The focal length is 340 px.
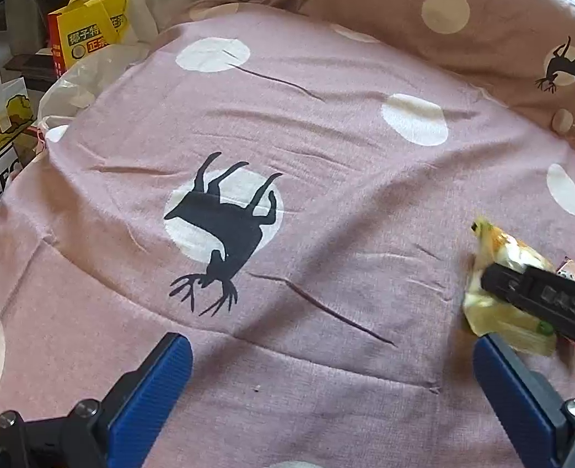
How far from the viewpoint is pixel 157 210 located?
193 millimetres

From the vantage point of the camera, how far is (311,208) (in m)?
0.21

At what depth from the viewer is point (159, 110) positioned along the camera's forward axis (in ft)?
0.78

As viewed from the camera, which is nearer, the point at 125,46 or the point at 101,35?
the point at 125,46

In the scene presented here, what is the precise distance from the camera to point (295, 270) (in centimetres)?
18.2

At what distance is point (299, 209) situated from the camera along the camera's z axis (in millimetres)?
211

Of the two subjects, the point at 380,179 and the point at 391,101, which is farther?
the point at 391,101

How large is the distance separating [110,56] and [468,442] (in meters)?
0.61

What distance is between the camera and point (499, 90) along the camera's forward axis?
398 mm

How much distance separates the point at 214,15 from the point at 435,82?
0.29 m

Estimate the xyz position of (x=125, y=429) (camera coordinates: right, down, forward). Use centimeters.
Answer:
(-4.3, 4.8, 6.8)

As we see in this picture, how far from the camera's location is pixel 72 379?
13.3 cm

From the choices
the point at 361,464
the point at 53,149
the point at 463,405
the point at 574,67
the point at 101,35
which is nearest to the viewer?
the point at 361,464

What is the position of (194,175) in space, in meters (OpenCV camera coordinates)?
(-0.060, -0.038, 0.211)

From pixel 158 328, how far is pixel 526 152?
14.81 inches

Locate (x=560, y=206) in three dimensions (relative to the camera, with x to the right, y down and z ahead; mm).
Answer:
(277, -31, 263)

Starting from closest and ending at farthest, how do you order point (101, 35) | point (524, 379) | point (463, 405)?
1. point (524, 379)
2. point (463, 405)
3. point (101, 35)

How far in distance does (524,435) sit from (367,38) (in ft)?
1.41

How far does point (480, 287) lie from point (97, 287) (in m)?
0.22

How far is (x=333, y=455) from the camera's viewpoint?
0.453ft

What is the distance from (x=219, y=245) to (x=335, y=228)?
69 millimetres

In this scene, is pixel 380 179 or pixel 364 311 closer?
pixel 364 311

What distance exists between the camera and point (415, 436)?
0.480ft
